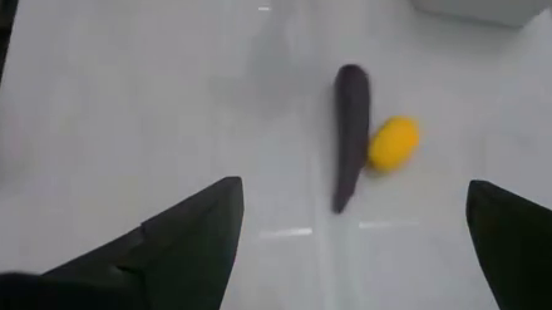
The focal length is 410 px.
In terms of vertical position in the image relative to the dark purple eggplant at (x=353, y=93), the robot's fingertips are further down.
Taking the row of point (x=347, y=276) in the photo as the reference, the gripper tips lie above it.
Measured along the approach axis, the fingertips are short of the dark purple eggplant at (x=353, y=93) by 12.8 inches.
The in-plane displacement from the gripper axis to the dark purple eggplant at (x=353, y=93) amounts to 1.0 inches right and 2.6 inches down.
